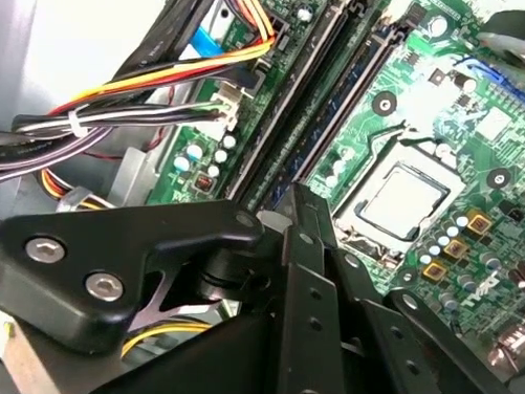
Input: teleop here, will the CPU socket at pixel x=409, y=188 fit between the pads at 25 millimetres open? (yes/no)
Output: No
Input: What's the range from the camera to the CPU socket at pixel x=409, y=188?
Output: 217 millimetres
